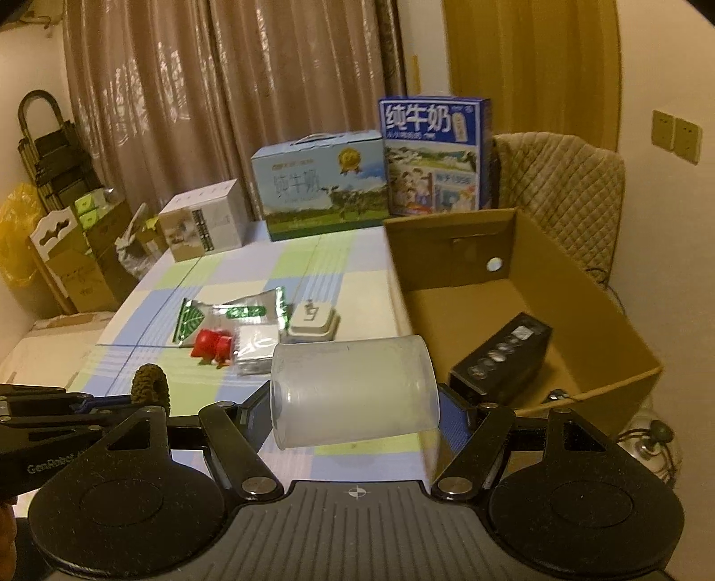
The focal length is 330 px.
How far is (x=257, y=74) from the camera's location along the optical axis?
122.2 cm

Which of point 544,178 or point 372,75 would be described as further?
point 372,75

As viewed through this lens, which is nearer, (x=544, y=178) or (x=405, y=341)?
(x=405, y=341)

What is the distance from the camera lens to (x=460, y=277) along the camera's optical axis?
51.4 centimetres

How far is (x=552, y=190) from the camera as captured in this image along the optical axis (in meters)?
0.681

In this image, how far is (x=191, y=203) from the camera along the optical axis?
25.99 inches

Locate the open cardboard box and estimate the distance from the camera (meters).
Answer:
[625,339], 0.244 meters

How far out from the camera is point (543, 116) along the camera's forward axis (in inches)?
24.46

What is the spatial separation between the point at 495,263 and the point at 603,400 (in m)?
0.346

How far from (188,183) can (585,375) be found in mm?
1810

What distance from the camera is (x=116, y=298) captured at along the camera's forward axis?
1.088 m

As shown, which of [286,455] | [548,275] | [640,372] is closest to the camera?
[640,372]

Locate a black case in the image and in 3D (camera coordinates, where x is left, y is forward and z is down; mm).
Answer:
(500, 362), at (-138, 296, 50)

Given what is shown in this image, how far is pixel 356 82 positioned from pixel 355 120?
0.604ft

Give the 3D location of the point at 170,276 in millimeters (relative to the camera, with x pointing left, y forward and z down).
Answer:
(420, 681, -76)

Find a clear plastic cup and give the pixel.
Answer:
[353, 393]

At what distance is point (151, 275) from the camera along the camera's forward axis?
27.64 inches

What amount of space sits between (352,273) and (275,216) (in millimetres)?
239

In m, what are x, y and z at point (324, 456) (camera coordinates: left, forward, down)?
(0.032, 0.330, 0.156)

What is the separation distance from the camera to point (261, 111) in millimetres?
1339
